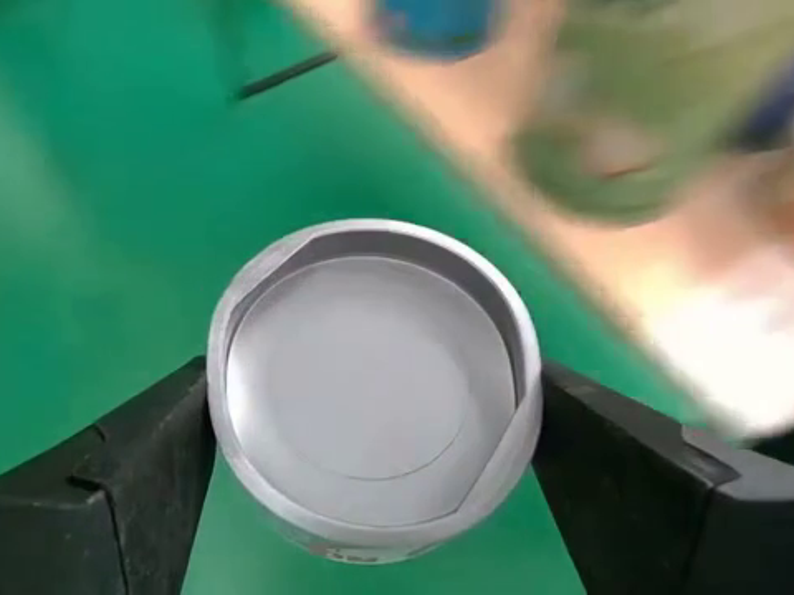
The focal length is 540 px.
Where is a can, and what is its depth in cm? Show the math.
Position in the image: (440, 27)
Endpoints: (379, 28), (492, 28)
Span in pixels = 492 - 379 = 113 px
Physical span: about 5.3 cm
Depth = focal length * physical span / span in pixels = 540 * 5.3 / 113 = 25.3 cm
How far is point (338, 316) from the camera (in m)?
0.11
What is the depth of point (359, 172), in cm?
40.7
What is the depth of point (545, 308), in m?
0.34
